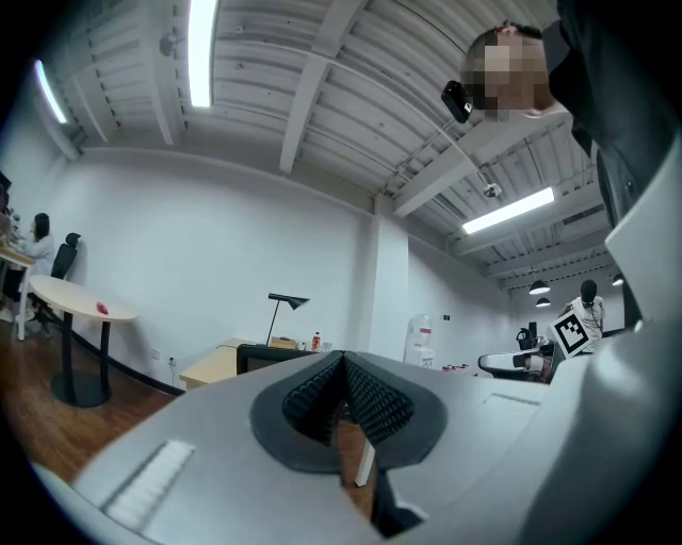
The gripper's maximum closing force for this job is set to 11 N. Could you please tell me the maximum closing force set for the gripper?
The maximum closing force is set to 11 N.
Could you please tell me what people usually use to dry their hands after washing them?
A towel
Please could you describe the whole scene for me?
The view is of a bright room with white walls, a beamed ceiling with strip lights, and a wooden floor. Tables, a black lamp and a few people are visible around the room. A gripper fills the bottom of the view, and someone leans in at the upper right.
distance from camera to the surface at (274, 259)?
1.67 m.
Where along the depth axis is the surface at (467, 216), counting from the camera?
2.35 m.
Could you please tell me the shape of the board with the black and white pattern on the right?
Square
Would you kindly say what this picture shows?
It shows a fisheye view of an indoor workspace with white walls, seen from behind a gripper with dark textured fingers.
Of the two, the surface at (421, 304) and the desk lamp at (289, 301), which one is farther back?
The surface at (421, 304).
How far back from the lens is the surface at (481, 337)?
3.09 m.
